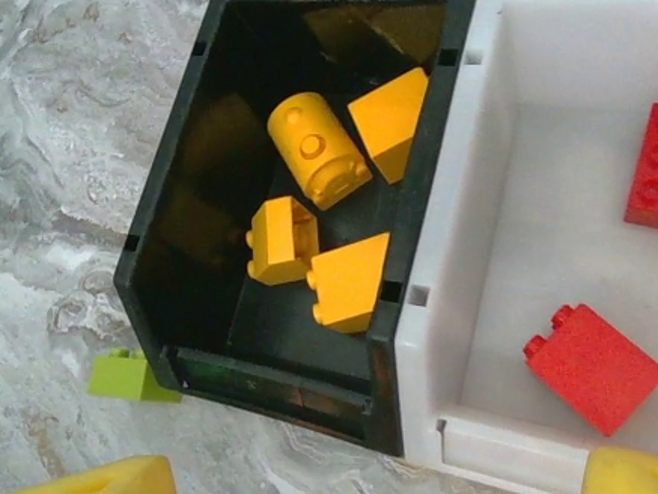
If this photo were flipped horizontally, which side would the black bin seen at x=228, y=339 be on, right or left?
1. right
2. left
1
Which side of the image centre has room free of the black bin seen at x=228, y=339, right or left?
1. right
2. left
1
